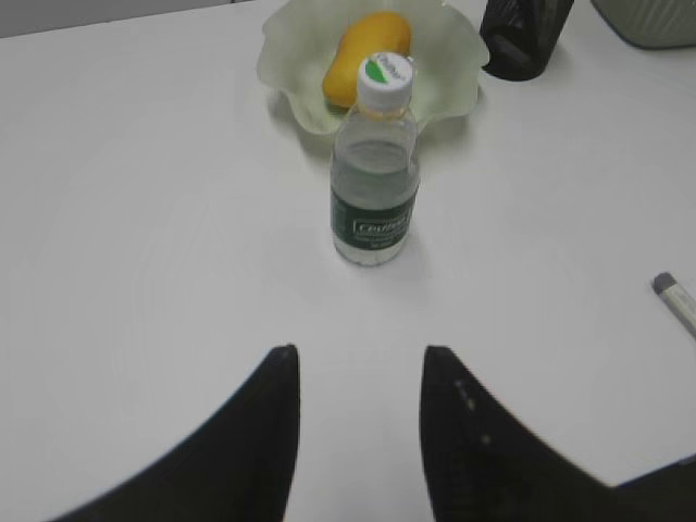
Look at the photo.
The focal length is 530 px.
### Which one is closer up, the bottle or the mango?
The bottle, it seems.

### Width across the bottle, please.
It measures about 2.1 inches.

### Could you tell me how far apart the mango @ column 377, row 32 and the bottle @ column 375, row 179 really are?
Roughly 8.9 inches in a straight line.

